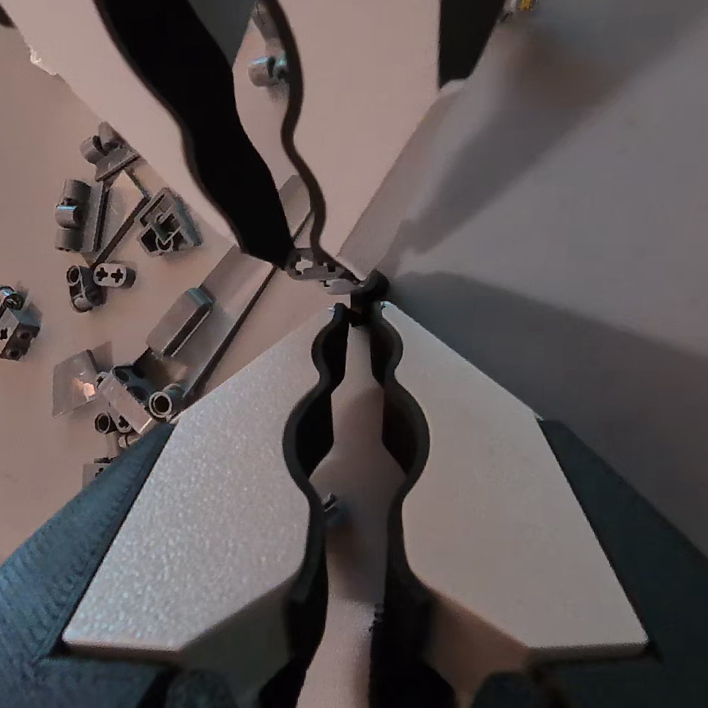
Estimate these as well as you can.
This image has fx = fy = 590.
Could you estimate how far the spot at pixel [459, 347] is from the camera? 14.5 cm
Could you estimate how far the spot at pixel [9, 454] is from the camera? 21.4 cm
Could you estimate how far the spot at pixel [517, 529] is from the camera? 7.6 cm
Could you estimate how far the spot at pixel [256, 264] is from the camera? 17.4 cm
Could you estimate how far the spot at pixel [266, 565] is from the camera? 7.1 cm
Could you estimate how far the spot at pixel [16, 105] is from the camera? 24.3 cm
